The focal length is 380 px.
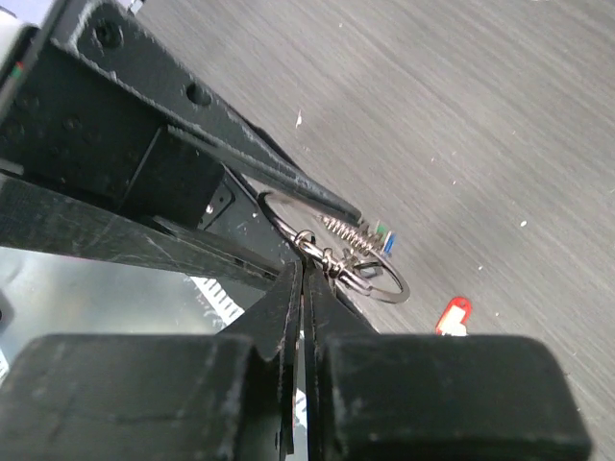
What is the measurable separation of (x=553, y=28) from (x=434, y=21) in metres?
0.119

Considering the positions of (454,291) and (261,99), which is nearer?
(454,291)

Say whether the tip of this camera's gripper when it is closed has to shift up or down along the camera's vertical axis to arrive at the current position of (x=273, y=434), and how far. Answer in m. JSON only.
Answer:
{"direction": "down", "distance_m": 0.016}

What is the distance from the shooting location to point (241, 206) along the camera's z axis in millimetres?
476

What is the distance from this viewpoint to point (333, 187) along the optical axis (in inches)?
17.47

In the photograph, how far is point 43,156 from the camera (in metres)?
0.123

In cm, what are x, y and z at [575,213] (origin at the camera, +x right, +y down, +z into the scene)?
(26.3, -1.6, 36.8)

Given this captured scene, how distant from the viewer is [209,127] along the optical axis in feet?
0.455

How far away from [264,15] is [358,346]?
0.545 metres

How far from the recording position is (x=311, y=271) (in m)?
0.135

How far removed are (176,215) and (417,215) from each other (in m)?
0.297

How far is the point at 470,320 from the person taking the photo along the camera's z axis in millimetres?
389

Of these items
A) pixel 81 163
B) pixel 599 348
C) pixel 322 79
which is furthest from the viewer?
pixel 322 79

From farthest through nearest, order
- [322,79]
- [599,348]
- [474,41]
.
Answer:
[322,79] → [474,41] → [599,348]

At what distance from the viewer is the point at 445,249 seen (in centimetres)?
40.2

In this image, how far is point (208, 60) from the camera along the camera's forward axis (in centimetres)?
51.1

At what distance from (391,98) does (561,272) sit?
25.5 centimetres

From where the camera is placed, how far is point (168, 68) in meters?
0.128

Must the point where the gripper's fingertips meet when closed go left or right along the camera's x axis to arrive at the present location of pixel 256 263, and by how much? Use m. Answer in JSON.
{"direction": "left", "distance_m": 0.020}

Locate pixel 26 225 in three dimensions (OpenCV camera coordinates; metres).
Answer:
(-0.088, -0.002, 0.116)

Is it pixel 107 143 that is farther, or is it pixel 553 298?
pixel 553 298

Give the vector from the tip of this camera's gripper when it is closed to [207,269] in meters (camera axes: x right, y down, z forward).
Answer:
(-0.038, -0.002, 0.002)

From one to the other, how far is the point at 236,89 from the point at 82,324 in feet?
1.305

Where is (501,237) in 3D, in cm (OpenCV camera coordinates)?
(19.8, 0.8, 38.6)

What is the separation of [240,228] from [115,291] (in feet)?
0.693

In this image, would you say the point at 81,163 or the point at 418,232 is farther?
the point at 418,232

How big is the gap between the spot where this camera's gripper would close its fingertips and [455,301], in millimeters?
296
